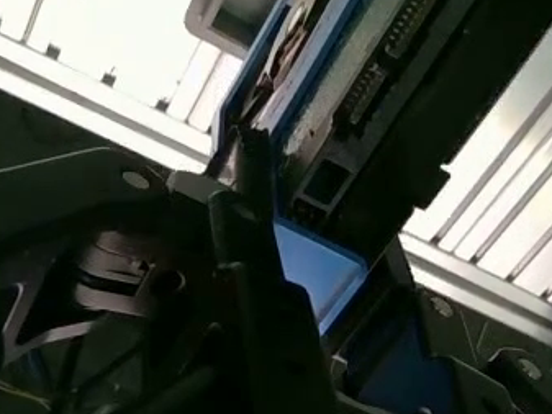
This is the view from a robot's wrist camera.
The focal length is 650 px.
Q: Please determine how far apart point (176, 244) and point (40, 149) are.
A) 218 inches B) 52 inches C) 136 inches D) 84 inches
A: B) 52 inches
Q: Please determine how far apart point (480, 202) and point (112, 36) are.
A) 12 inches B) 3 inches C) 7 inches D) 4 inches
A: A) 12 inches
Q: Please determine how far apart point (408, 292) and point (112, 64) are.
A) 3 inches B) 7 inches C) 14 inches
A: C) 14 inches
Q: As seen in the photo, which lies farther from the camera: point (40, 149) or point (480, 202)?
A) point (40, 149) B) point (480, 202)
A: A) point (40, 149)
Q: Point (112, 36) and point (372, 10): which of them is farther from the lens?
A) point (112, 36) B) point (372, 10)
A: A) point (112, 36)
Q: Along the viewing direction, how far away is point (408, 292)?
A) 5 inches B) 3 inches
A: A) 5 inches
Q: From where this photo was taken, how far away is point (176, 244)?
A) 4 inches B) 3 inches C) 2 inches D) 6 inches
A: A) 4 inches
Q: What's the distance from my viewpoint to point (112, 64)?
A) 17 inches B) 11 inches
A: A) 17 inches
